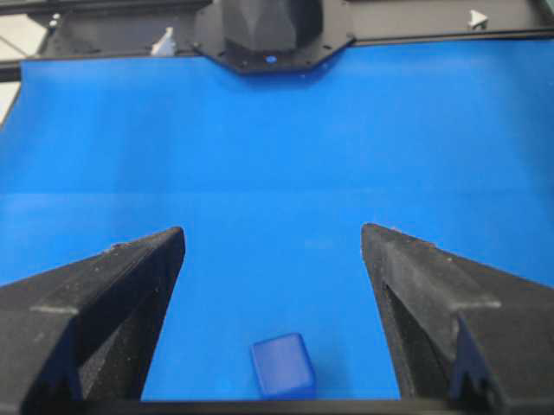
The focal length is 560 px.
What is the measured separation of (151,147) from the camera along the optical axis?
0.59 metres

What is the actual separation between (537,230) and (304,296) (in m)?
0.22

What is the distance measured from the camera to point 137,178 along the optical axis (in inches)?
22.05

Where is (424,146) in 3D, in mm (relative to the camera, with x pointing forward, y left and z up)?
(574, -155, 69)

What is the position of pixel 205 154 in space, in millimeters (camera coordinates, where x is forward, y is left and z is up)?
(581, 69, 62)

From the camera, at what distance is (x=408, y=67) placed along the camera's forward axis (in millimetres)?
660

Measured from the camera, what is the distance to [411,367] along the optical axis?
4.90 inches

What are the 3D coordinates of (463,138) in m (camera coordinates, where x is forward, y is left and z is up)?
(0.579, -0.196, 0.078)

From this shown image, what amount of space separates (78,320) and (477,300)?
0.217 feet

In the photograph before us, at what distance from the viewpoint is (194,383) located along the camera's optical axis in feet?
1.37

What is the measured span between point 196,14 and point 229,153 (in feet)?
0.85

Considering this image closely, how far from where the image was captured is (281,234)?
50.7 cm

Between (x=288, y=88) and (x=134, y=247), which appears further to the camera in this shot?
(x=288, y=88)

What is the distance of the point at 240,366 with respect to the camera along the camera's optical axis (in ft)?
1.39

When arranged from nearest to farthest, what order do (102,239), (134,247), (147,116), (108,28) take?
(134,247) → (102,239) → (147,116) → (108,28)

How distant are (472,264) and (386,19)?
2.238 feet

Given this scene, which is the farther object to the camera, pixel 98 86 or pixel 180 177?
pixel 98 86

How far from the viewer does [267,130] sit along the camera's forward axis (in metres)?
0.60

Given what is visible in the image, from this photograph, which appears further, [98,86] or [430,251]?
[98,86]

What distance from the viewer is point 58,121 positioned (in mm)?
624

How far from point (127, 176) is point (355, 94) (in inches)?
10.50

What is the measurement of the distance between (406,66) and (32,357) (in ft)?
2.11

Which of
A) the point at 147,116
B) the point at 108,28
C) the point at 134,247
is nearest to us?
the point at 134,247
